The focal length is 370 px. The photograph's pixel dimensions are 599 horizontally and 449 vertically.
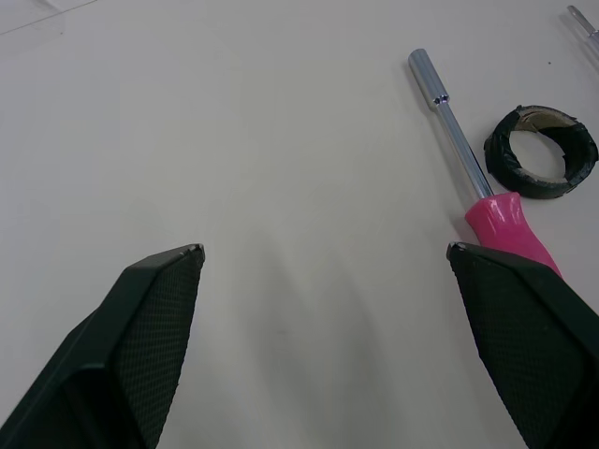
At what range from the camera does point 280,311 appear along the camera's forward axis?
149mm

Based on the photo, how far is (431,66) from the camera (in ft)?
0.61

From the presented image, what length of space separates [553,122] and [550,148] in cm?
1.3

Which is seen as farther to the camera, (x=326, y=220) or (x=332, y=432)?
(x=326, y=220)

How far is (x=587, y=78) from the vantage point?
7.52 inches

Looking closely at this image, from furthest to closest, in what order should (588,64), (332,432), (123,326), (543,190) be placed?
(588,64)
(543,190)
(332,432)
(123,326)

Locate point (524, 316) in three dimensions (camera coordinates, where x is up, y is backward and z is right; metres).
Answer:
(-0.017, -0.068, 0.043)

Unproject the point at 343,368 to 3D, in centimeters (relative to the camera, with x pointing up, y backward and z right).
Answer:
(-5.4, -13.9, 1.8)

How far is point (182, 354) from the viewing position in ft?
0.29

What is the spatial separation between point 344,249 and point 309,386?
5.7 centimetres

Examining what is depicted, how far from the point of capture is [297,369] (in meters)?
0.14

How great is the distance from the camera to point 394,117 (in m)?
0.18

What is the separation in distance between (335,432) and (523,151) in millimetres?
152

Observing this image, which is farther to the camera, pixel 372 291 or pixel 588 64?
pixel 588 64

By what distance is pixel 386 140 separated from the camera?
0.588 ft

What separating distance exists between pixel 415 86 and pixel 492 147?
0.05m

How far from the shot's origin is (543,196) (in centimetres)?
16.1

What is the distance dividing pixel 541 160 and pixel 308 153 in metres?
0.11

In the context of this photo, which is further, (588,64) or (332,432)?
(588,64)

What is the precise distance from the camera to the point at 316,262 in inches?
6.15

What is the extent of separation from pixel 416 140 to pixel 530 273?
12.1 centimetres

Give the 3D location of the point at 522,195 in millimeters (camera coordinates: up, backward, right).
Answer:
(14, -163, 102)

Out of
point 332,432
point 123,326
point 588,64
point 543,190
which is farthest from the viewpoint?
point 588,64
